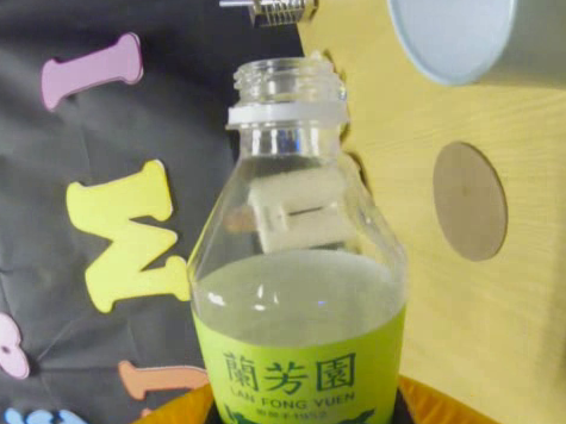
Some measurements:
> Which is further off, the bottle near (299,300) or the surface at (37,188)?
The surface at (37,188).
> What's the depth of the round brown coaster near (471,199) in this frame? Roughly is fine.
The camera is 11 inches from the round brown coaster near (471,199).
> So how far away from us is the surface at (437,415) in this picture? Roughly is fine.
About 4 inches from the camera.
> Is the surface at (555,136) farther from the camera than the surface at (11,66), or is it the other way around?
It would be the surface at (11,66).
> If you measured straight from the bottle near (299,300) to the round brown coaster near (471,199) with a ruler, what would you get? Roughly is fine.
Straight line: 10 inches.
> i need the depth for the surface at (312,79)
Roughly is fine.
Approximately 4 inches.
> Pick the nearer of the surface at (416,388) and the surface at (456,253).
The surface at (416,388), by the look of it.
